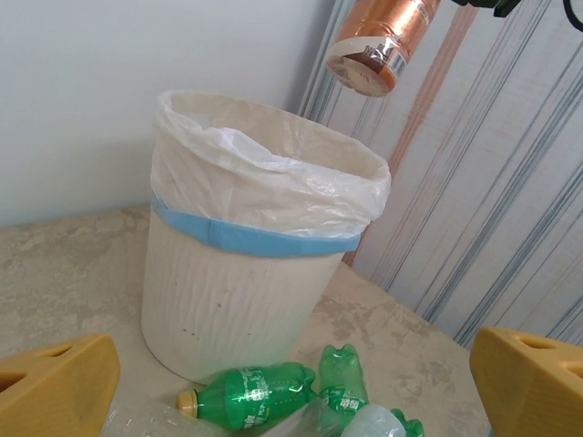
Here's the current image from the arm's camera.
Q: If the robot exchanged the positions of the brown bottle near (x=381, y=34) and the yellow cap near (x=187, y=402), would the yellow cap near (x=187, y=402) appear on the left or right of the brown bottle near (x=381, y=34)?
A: Right.
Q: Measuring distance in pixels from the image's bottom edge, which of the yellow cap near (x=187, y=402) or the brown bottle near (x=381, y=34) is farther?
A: The brown bottle.
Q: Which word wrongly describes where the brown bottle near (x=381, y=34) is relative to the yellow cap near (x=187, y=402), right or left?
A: Left.
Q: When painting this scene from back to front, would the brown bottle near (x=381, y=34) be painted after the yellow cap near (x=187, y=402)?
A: Yes.
